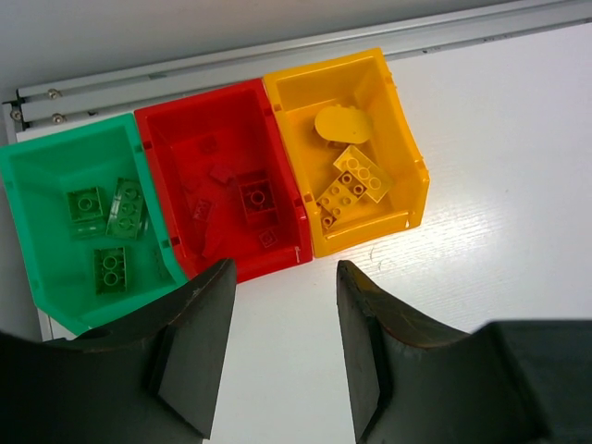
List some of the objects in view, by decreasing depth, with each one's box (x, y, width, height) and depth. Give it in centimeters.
- metal rail: [18, 0, 574, 128]; 41.3 cm
- red plastic bin: [135, 80, 178, 201]; 39.3 cm
- yellow plastic bin: [264, 49, 165, 208]; 39.2 cm
- yellow toy block: [333, 145, 59, 58]; 38.8 cm
- red toy block: [193, 199, 21, 23]; 38.5 cm
- red toy block: [209, 164, 25, 22]; 38.4 cm
- red toy block: [259, 229, 19, 19]; 38.0 cm
- yellow toy block: [314, 105, 58, 38]; 37.9 cm
- red toy block: [201, 225, 23, 34]; 37.9 cm
- green toy block: [106, 179, 38, 61]; 37.7 cm
- green toy block: [68, 218, 38, 22]; 37.4 cm
- yellow toy block: [317, 172, 49, 57]; 37.3 cm
- green toy block: [67, 187, 39, 36]; 36.8 cm
- green toy block: [93, 248, 34, 47]; 36.1 cm
- green plastic bin: [0, 114, 187, 220]; 34.3 cm

